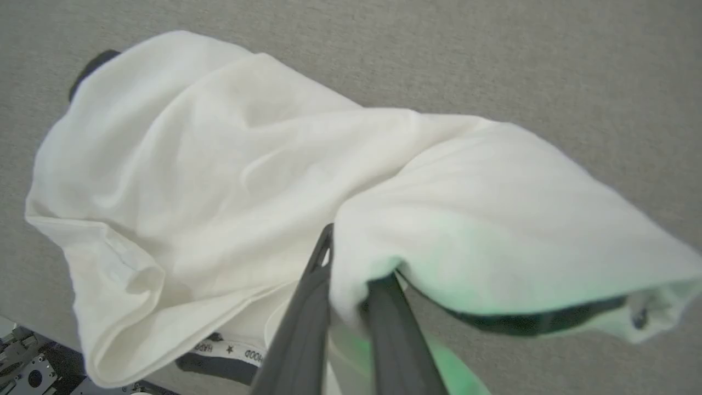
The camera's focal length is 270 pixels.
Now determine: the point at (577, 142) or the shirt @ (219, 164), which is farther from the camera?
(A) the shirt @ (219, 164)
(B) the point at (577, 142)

(B)

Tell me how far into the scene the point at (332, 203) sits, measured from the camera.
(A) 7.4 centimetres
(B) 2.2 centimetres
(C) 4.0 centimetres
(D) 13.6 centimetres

(D)

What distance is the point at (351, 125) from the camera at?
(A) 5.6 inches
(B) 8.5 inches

(A)

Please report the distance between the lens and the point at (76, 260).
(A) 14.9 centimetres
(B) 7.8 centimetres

(A)

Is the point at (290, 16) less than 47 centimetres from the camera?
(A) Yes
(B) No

(A)

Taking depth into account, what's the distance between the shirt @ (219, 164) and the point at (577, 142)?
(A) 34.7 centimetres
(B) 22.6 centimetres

(B)

